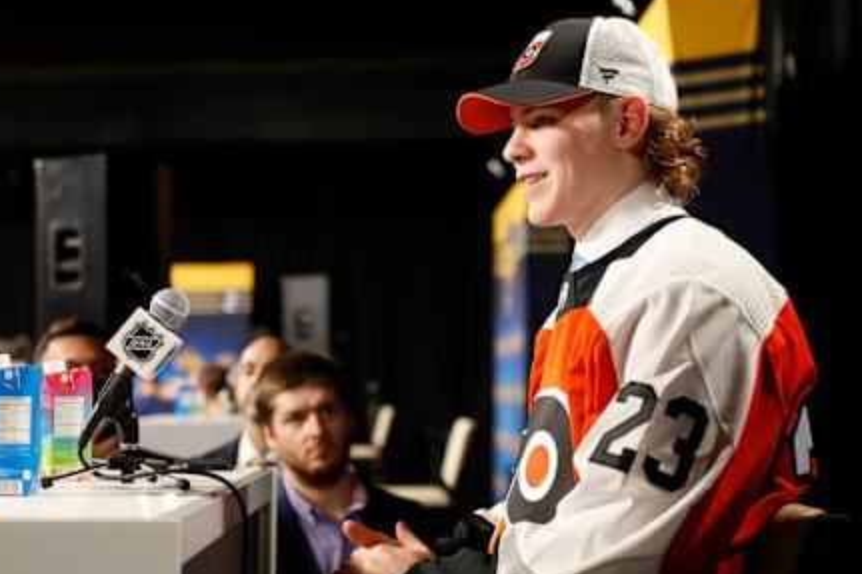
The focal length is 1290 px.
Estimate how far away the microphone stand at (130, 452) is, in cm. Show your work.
Edges: (41, 478), (179, 468)
True span: about 20.9 cm
Span in the image = sqrt((179 - 41)^2 + (478 - 468)^2) = 138 px
Depth = focal length * true span / span in the image = 1290 * 20.9 / 138 = 195.4 cm
